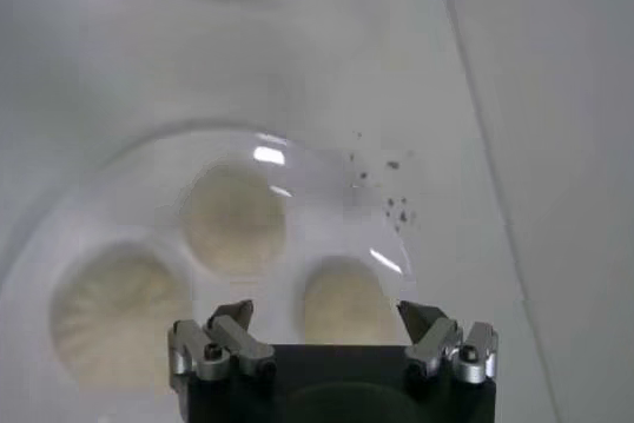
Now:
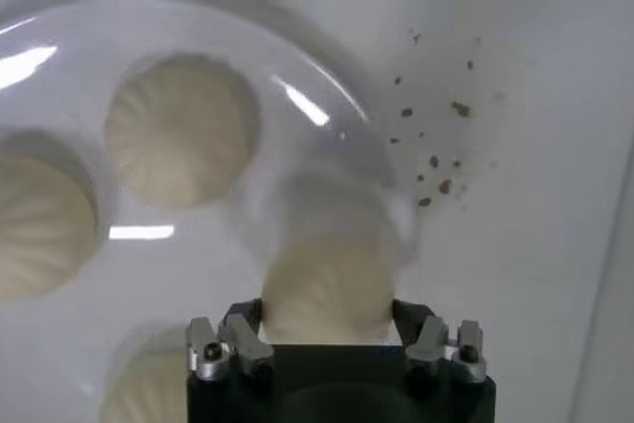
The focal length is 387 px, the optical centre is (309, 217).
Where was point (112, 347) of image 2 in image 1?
hidden
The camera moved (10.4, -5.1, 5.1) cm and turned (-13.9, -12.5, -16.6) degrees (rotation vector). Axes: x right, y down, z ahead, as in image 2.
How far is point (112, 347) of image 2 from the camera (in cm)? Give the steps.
Match in image 1: hidden, so can't triangulate
Estimated depth: about 26.4 cm
